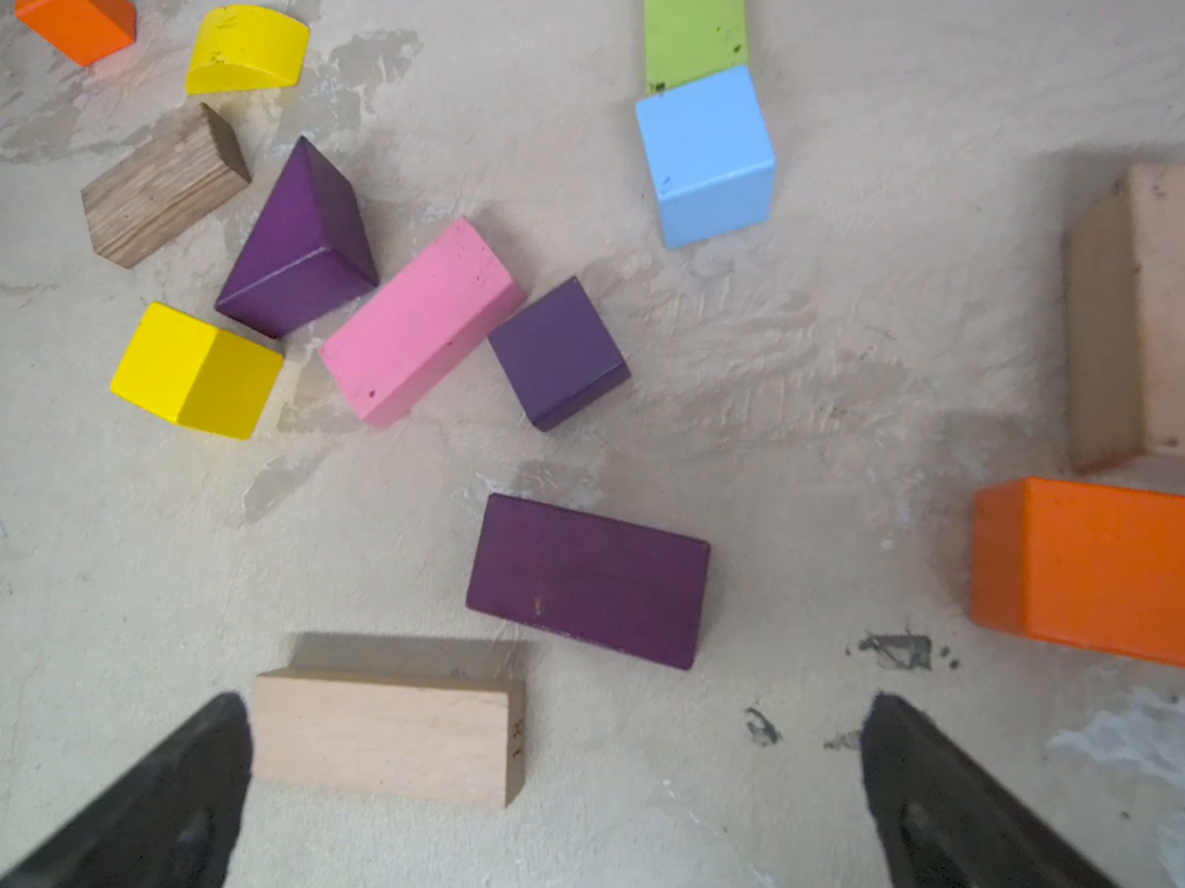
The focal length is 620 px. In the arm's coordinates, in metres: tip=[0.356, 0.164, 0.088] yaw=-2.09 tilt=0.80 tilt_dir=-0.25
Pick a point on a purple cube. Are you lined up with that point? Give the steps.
Purple cube: pixel (557, 353)
Spot straight below the gripper: (637, 683)
Offset right in the image ≈ -0.017 m
Offset up in the image ≈ 0.081 m
Image right, in the arm's axes = (cos(yaw), sin(yaw)) = (cos(-2.09), sin(-2.09)) = (-0.496, -0.868)
Image up, in the arm's axes = (-sin(yaw), cos(yaw)) = (0.868, -0.496)
Move = offset right × image right + offset up × image up = -0.017 × (-0.496, -0.868) + 0.081 × (0.868, -0.496) = (0.079, -0.025) m
New position = tip + move = (0.356, 0.164) + (0.079, -0.025) = (0.435, 0.139) m
Length of the move = √(0.079² + (-0.025)²) = 0.083 m
Lined up (within 0.02 m)? 0.083 ≥ 0.02, so no
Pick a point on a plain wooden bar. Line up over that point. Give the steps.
Plain wooden bar: pixel (386, 736)
Spot straight below the gripper: (637, 683)
Offset right in the image ≈ -0.064 m
Offset up in the image ≈ -0.013 m
Image right, in the arm's axes = (cos(yaw), sin(yaw)) = (cos(-2.09), sin(-2.09)) = (-0.496, -0.868)
Image up, in the arm's axes = (-sin(yaw), cos(yaw)) = (0.868, -0.496)
Move = offset right × image right + offset up × image up = -0.064 × (-0.496, -0.868) + (-0.013) × (0.868, -0.496) = (0.020, 0.062) m
New position = tip + move = (0.356, 0.164) + (0.020, 0.062) = (0.376, 0.226) m
Length of the move = √(0.020² + 0.062²) = 0.065 m
Lined up to begin with (within 0.02 m)? 0.065 ≥ 0.02, so no
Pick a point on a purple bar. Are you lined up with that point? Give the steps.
Purple bar: pixel (587, 581)
Spot straight below the gripper: (637, 683)
Offset right in the image ≈ -0.010 m
Offset up in the image ≈ 0.023 m
Image right, in the arm's axes = (cos(yaw), sin(yaw)) = (cos(-2.09), sin(-2.09)) = (-0.496, -0.868)
Image up, in the arm's axes = (-sin(yaw), cos(yaw)) = (0.868, -0.496)
Move = offset right × image right + offset up × image up = -0.010 × (-0.496, -0.868) + 0.023 × (0.868, -0.496) = (0.025, -0.003) m
New position = tip + move = (0.356, 0.164) + (0.025, -0.003) = (0.381, 0.161) m
Length of the move = √(0.025² + (-0.003)²) = 0.025 m
Lined up (within 0.02 m)? 0.025 ≥ 0.02, so no
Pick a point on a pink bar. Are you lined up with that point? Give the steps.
Pink bar: pixel (421, 320)
Spot straight below the gripper: (637, 683)
Offset right in the image ≈ -0.060 m
Offset up in the image ≈ 0.095 m
Image right, in the arm's axes = (cos(yaw), sin(yaw)) = (cos(-2.09), sin(-2.09)) = (-0.496, -0.868)
Image up, in the arm's axes = (-sin(yaw), cos(yaw)) = (0.868, -0.496)
Move = offset right × image right + offset up × image up = -0.060 × (-0.496, -0.868) + 0.095 × (0.868, -0.496) = (0.112, 0.005) m
New position = tip + move = (0.356, 0.164) + (0.112, 0.005) = (0.468, 0.169) m
Length of the move = √(0.112² + 0.005²) = 0.112 m
Lined up (within 0.02 m)? 0.112 ≥ 0.02, so no
